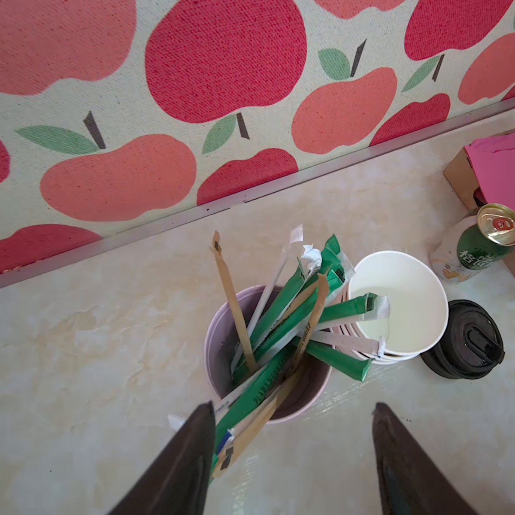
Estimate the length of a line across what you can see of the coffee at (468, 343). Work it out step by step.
True size: about 9.1 cm
Opposite edges: (449, 379), (486, 311)
Size in pixels = sqrt((486 - 449)^2 + (379 - 311)^2) = 77 px
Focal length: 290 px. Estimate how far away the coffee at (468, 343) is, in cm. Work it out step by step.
Distance from the camera = focal length * true size / size in pixels = 290 * 9.1 / 77 = 34.3 cm
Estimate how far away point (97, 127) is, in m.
0.317
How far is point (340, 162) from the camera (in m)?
0.532
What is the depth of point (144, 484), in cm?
6.3
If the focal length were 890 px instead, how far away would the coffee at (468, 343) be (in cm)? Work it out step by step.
Distance from the camera = focal length * true size / size in pixels = 890 * 9.1 / 77 = 105.2 cm
